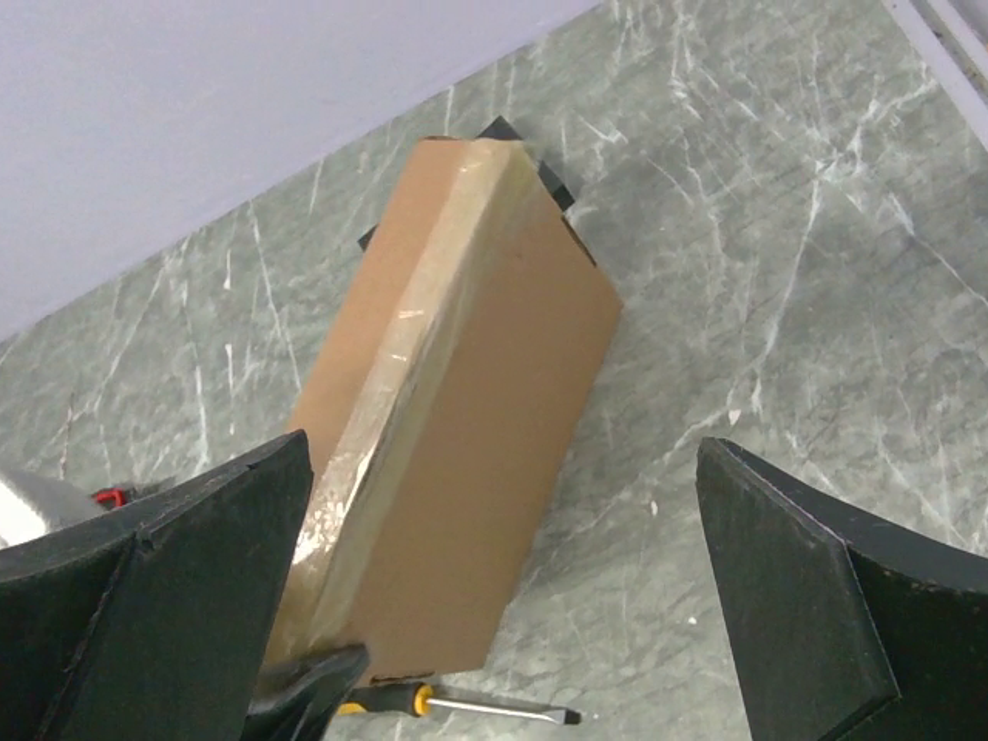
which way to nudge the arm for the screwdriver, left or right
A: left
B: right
A
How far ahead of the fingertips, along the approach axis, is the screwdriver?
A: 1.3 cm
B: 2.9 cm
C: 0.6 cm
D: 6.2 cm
B
